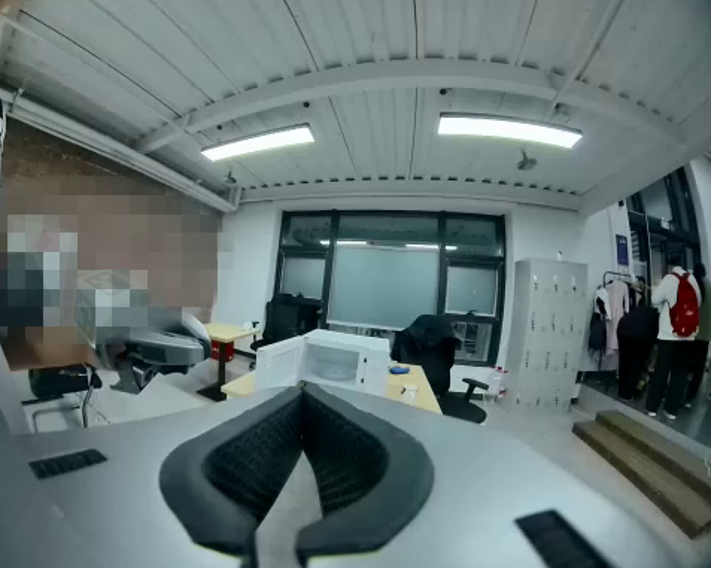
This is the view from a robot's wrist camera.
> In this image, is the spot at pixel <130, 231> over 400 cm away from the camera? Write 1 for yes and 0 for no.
0
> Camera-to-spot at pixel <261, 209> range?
I'd estimate 356 cm.
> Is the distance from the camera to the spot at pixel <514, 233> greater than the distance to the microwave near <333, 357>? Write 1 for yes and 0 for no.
1
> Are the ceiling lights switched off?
No, they're on.
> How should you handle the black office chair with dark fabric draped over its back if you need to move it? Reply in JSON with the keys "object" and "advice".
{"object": "black office chair", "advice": "Push it slowly by a firm part of the frame, and keep the draped fabric from slipping off or catching."}
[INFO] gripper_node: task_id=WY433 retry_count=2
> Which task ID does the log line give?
The task ID in the log line is WY433.
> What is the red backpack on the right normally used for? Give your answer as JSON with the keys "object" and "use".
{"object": "red backpack", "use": "carrying personal belongings on the back"}
